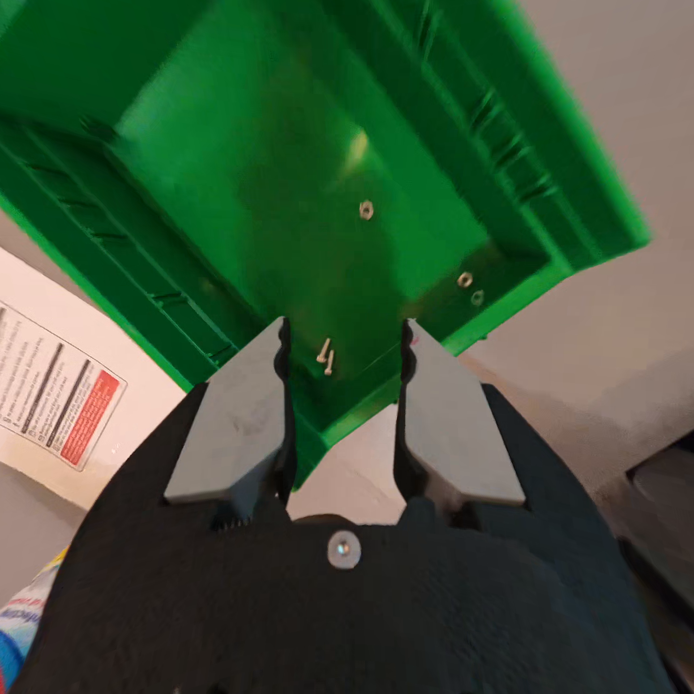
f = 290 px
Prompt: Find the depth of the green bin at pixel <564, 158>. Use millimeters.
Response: ~127 millimeters.

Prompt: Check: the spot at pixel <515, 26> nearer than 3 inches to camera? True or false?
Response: False.

